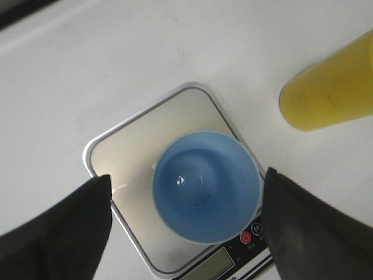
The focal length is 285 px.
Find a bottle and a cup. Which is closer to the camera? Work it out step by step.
Bottle: pixel (330, 88), depth ≈ 24.1 cm
Cup: pixel (207, 186), depth ≈ 27.0 cm
Comparison: 24.1 < 27.0
Answer: bottle
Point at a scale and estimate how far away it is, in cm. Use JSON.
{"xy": [131, 152], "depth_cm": 26.1}
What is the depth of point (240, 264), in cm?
27.4
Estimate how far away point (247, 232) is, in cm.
27.5
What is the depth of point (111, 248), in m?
0.280
